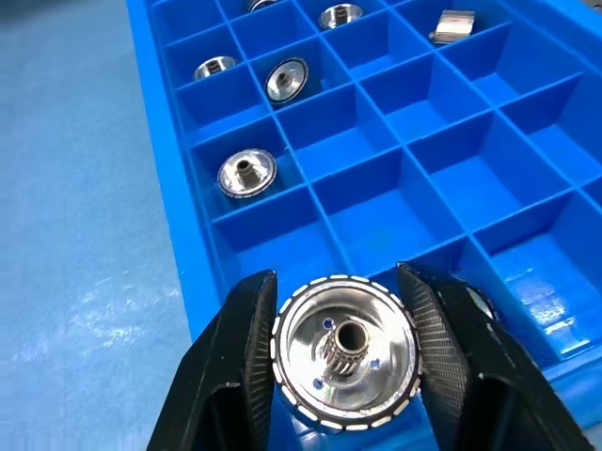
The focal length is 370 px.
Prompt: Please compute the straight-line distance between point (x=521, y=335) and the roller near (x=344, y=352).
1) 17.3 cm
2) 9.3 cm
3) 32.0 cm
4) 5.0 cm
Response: 2) 9.3 cm

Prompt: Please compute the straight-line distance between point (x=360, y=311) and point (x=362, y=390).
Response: 2.0 cm.

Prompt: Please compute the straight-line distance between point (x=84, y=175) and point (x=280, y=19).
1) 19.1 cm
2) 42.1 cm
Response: 1) 19.1 cm

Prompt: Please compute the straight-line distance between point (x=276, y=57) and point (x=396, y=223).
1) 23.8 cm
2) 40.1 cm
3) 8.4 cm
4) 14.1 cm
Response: 4) 14.1 cm

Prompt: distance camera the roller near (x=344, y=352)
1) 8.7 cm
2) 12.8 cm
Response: 1) 8.7 cm

